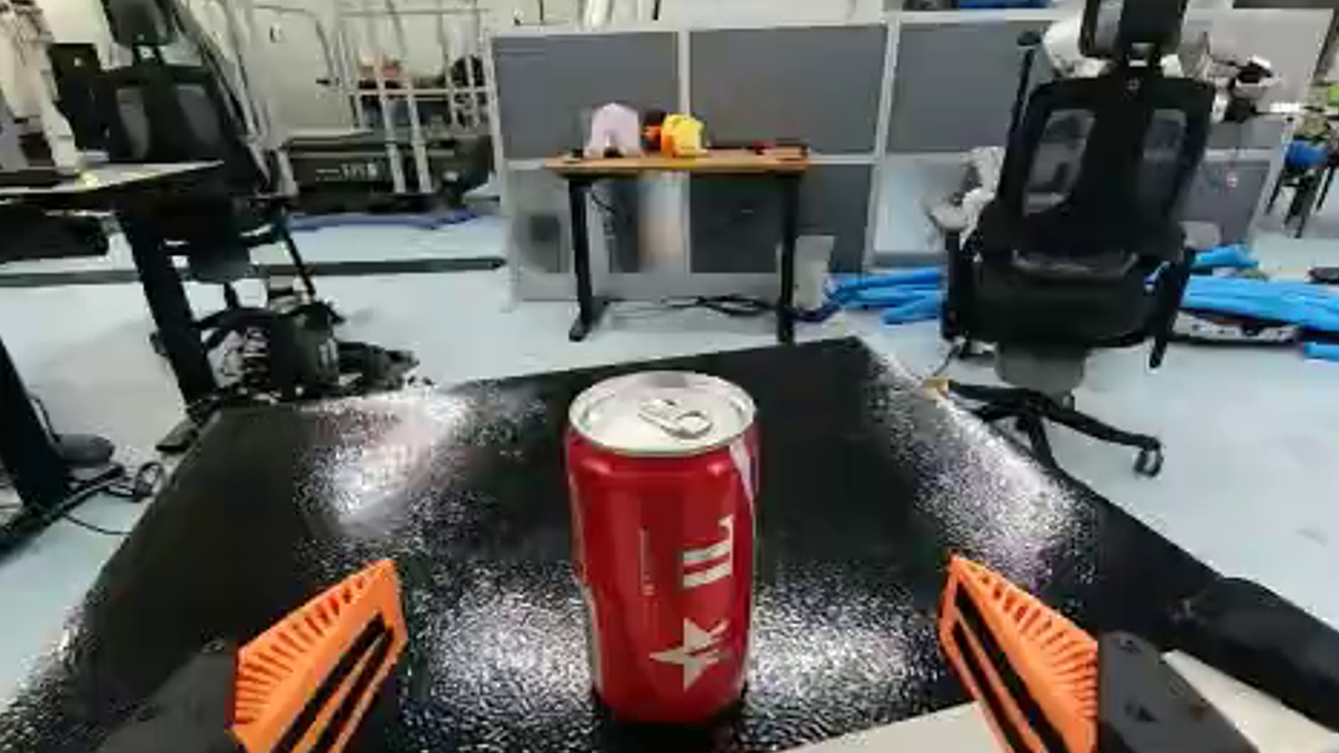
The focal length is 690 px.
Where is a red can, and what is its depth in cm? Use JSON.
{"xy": [659, 441], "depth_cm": 18.5}
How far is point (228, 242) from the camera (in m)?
2.622
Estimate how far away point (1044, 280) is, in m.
1.752
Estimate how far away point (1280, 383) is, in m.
2.385
